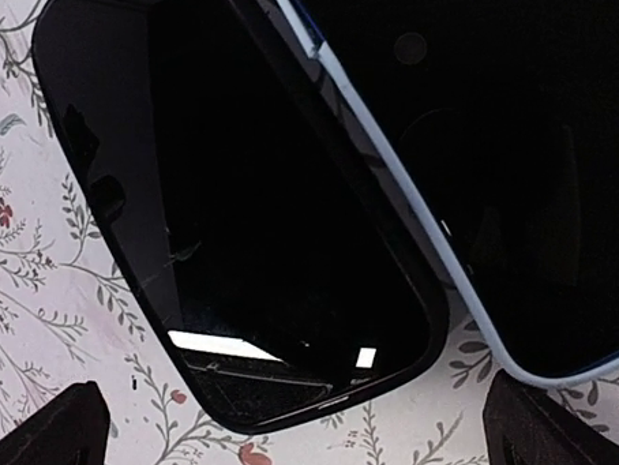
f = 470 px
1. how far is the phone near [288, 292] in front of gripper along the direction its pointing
0.8 in
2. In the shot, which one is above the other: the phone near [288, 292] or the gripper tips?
the phone near [288, 292]
